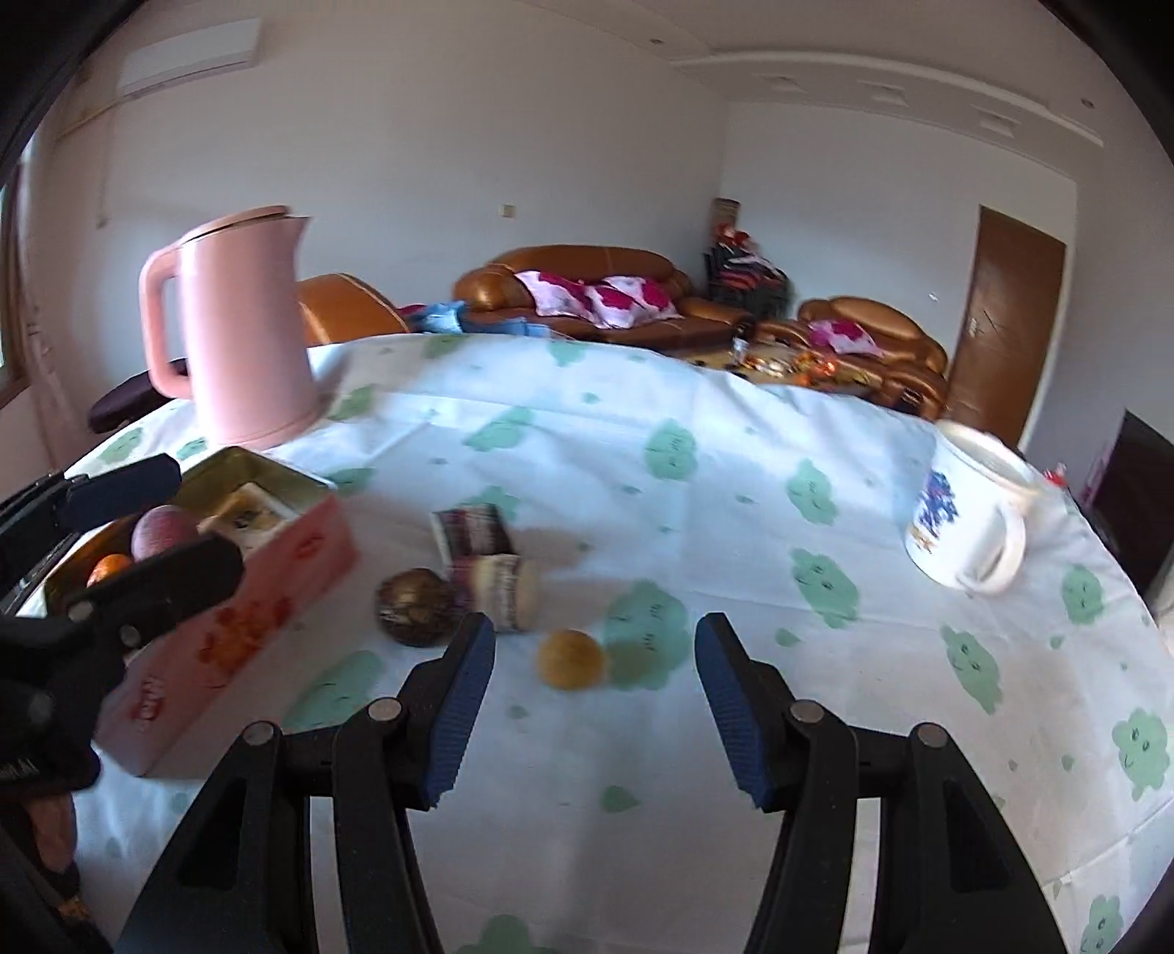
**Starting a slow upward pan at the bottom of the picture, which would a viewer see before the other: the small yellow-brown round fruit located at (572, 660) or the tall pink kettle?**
The small yellow-brown round fruit.

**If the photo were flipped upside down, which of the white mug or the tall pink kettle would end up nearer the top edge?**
The white mug.

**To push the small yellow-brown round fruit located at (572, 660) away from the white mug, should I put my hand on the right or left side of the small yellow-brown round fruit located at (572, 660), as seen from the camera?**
Right.

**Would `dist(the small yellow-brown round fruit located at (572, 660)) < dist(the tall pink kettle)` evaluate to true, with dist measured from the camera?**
Yes.

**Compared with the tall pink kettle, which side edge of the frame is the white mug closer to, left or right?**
Right.

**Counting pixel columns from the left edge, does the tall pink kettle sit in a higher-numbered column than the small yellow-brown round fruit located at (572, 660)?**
No.

